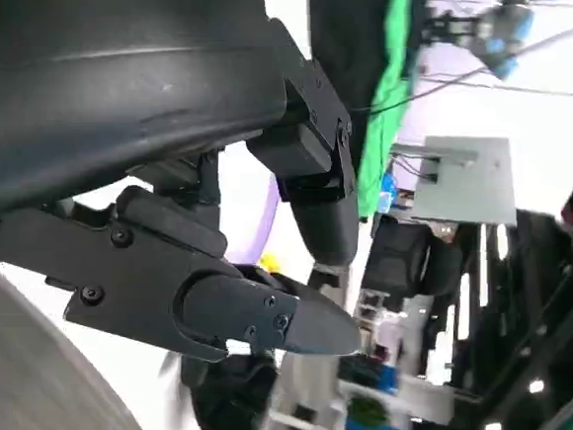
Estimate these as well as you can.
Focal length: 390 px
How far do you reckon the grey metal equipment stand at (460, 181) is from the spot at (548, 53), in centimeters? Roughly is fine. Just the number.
88
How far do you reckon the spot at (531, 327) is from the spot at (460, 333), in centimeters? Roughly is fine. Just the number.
143
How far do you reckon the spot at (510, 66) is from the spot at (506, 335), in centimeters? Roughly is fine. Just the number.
428
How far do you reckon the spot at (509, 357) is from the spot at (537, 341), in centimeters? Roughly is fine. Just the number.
55
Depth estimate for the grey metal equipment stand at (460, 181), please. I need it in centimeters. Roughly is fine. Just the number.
144
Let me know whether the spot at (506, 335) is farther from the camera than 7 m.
no
